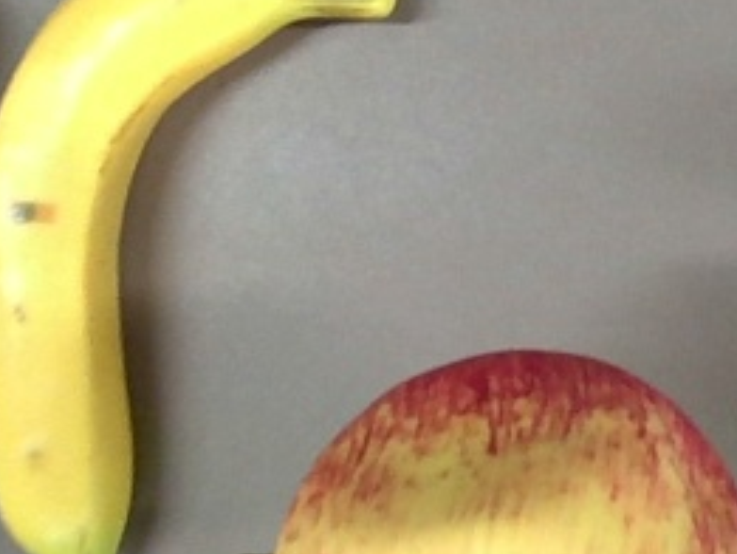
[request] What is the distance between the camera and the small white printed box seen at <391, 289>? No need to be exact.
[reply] not in the image
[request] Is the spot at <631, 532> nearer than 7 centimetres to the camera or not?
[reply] no
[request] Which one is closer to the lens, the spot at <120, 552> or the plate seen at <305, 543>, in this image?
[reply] plate not visible
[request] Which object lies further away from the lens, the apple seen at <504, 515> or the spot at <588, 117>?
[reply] the spot at <588, 117>
